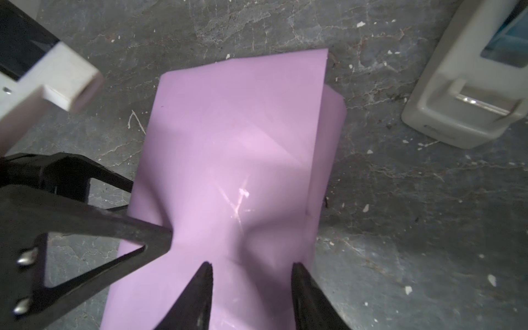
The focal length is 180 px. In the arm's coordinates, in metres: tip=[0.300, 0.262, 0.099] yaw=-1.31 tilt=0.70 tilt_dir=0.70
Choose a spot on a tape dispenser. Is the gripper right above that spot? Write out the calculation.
Tape dispenser: pixel (471, 94)
Going straight down, the gripper lands at: (256, 265)
Error right in the picture ~ 0.122 m
Error up in the picture ~ 0.090 m
Picture right, in the arm's axes = (cos(yaw), sin(yaw)) = (cos(-1.31), sin(-1.31)) = (0.258, -0.966)
Picture up, in the arm's axes = (-sin(yaw), cos(yaw)) = (0.966, 0.258)
Move = error right * picture right + error up * picture up = 0.122 * (0.258, -0.966) + 0.090 * (0.966, 0.258) = (0.118, -0.095) m
Target = tip + move = (0.300, 0.262) + (0.118, -0.095) = (0.418, 0.167) m
Length of the move = sqrt(0.118**2 + (-0.095)**2) = 0.151 m
Lined up (within 0.02 m)? 0.151 >= 0.02, so no
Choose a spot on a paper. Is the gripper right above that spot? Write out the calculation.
Paper: pixel (228, 137)
Going straight down, the gripper lands at: (256, 265)
Error right in the picture ~ -0.016 m
Error up in the picture ~ 0.069 m
Picture right, in the arm's axes = (cos(yaw), sin(yaw)) = (cos(-1.31), sin(-1.31)) = (0.258, -0.966)
Picture up, in the arm's axes = (-sin(yaw), cos(yaw)) = (0.966, 0.258)
Move = error right * picture right + error up * picture up = -0.016 * (0.258, -0.966) + 0.069 * (0.966, 0.258) = (0.063, 0.033) m
Target = tip + move = (0.300, 0.262) + (0.063, 0.033) = (0.363, 0.295) m
Length of the move = sqrt(0.063**2 + 0.033**2) = 0.071 m
Lined up (within 0.02 m)? 0.071 >= 0.02, so no
